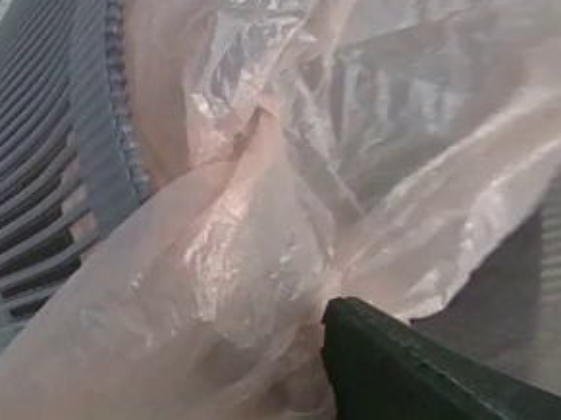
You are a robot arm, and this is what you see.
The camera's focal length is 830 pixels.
Give me the range from the camera to the point at [452, 145].
Options: 262 millimetres | 159 millimetres

159 millimetres

From the camera, how far is the point at [376, 228]?
Options: 103 millimetres | 153 millimetres

153 millimetres

Taking 69 millimetres as the threshold, is the point at [326, 158] beyond it from the camera?
Options: No | Yes

Yes

How far is the point at [388, 35] from the point at [326, 158]?
Options: 8 millimetres | 53 millimetres | 15 millimetres | 28 millimetres

28 millimetres

What is the depth value of the point at [388, 35]?
Options: 161 millimetres | 37 millimetres | 77 millimetres

161 millimetres

Could you estimate how far the point at [334, 149] is from the camera?
Options: 152 millimetres | 73 millimetres

152 millimetres

Estimate how far from the lens the point at [126, 72] is.
Options: 147 millimetres | 84 millimetres | 47 millimetres | 259 millimetres

147 millimetres

